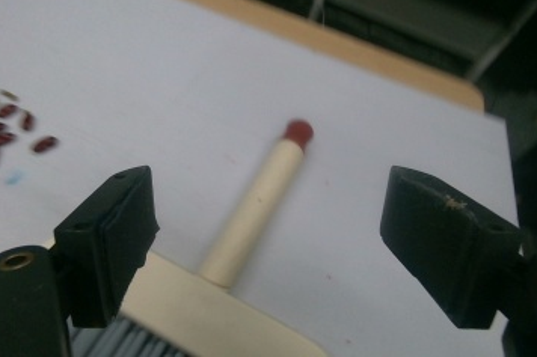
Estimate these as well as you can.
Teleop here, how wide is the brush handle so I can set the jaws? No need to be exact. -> 2 centimetres
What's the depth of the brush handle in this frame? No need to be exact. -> 19 centimetres
